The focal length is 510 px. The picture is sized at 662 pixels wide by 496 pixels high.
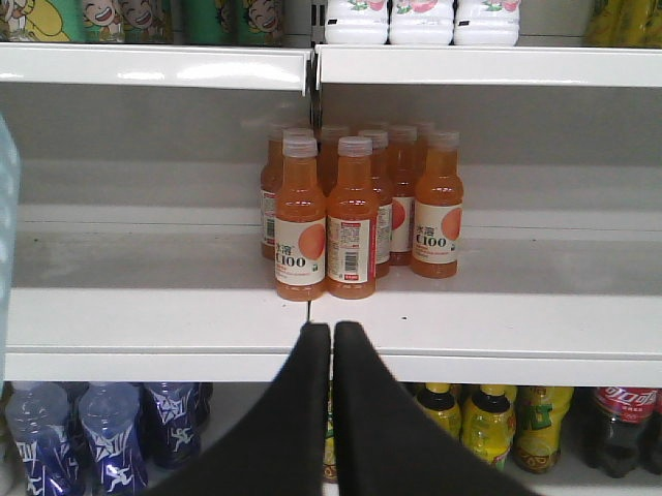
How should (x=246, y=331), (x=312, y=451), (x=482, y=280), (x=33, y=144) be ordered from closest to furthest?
1. (x=312, y=451)
2. (x=246, y=331)
3. (x=482, y=280)
4. (x=33, y=144)

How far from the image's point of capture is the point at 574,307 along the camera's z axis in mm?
633

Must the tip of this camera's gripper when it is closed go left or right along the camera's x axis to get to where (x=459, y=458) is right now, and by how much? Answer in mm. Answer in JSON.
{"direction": "right", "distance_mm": 17}

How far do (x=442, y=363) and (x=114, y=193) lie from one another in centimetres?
58.3

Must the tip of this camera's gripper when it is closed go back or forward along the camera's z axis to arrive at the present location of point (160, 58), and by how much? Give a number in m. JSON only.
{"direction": "forward", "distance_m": 0.301}

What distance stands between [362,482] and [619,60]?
466mm

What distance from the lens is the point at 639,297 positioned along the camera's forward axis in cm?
66.1

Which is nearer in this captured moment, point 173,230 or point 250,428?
point 250,428

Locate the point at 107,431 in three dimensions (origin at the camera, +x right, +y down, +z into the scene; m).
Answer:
(-0.273, 0.244, 0.637)

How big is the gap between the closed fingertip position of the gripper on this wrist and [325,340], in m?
0.017

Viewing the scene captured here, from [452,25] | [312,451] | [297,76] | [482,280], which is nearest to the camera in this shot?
[312,451]

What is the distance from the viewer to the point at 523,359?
53.1cm

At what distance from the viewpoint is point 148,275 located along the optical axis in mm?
695

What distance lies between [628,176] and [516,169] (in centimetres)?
17.7

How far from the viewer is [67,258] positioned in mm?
739

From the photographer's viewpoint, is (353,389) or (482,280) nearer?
(353,389)

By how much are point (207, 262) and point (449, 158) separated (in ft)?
1.196

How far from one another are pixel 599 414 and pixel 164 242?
69.0cm

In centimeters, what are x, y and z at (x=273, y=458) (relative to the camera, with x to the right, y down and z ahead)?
(-0.7, 2.9, 6.6)

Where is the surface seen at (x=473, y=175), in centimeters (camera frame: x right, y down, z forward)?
(23.0, -9.3, 82.4)

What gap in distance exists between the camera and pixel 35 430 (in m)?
0.630

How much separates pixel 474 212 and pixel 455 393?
1.025 ft

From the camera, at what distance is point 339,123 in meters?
0.806

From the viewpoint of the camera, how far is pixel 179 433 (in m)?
0.737

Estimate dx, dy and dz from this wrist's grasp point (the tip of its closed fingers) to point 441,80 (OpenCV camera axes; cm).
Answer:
(9.2, -15.7, 30.6)

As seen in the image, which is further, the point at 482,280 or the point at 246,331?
the point at 482,280

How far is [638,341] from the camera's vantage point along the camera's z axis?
56.1 centimetres
